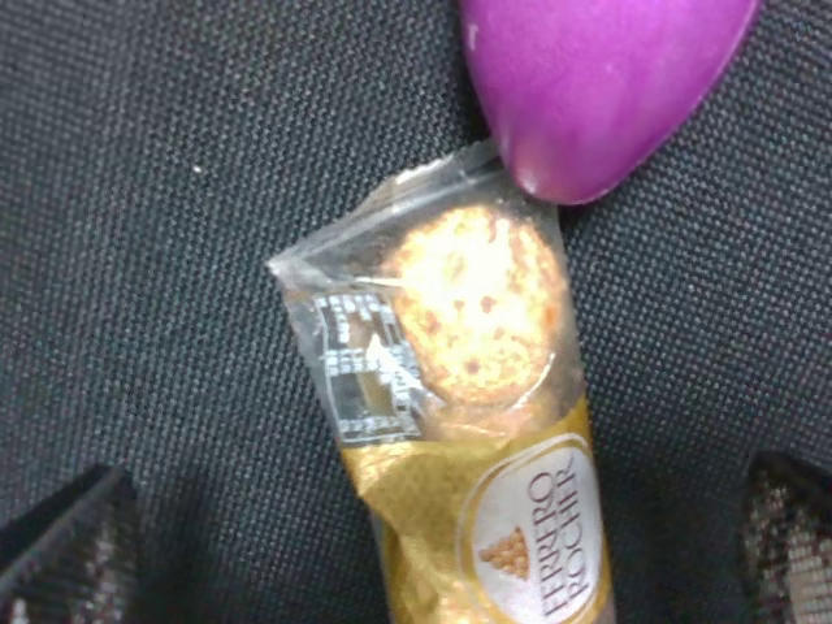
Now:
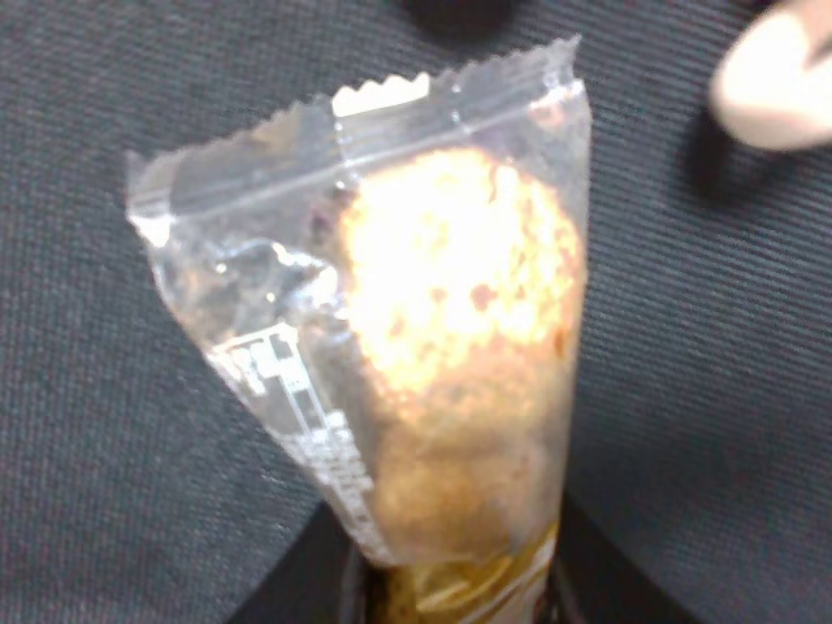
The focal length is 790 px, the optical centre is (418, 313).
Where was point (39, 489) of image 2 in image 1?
[214, 544]
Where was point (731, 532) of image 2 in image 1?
out of view
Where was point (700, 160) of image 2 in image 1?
out of view
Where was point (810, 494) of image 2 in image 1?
out of view
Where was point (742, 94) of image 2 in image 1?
out of view
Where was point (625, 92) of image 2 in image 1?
out of view
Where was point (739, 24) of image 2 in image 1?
out of view
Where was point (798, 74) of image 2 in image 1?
out of view
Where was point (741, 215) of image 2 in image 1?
out of view
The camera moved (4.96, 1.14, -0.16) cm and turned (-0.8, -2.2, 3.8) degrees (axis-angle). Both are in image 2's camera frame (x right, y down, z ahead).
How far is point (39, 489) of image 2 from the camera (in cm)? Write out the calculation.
Same point in image 1: (214, 544)
Lens distortion: small
Corrected for the turn = (214, 544) rotated by (0.8, 2.2, -3.8) degrees = (262, 542)
Parallax in x = 262 - 39 = 223 px
Pixels from centre = 262 - 418 = -156 px
Depth = (focal length * move right - pixels from centre * move ahead) / parallax = (790 * 4.96 - (-156) * (-0.16)) / 223 = (3918.4 - 24.96) / 223 = 3893.44 / 223 = 17.5 cm
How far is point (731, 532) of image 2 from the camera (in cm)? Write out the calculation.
Same point in image 1: out of view, so can't triangulate
Depth ≈ 17.9 cm
